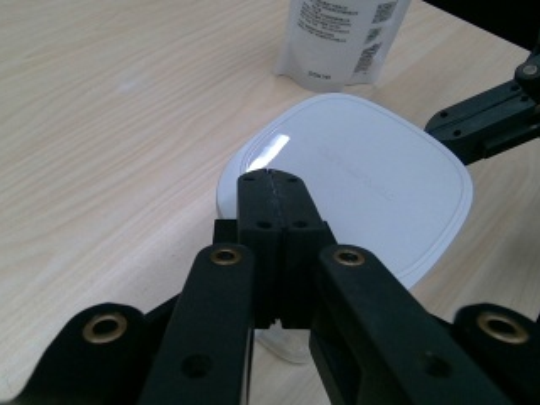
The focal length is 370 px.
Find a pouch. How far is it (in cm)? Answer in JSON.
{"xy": [340, 37], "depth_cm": 28.4}
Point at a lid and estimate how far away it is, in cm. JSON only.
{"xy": [383, 169], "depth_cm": 12.2}
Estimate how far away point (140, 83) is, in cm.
32.2
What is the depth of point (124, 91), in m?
0.313
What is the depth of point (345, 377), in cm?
7.0
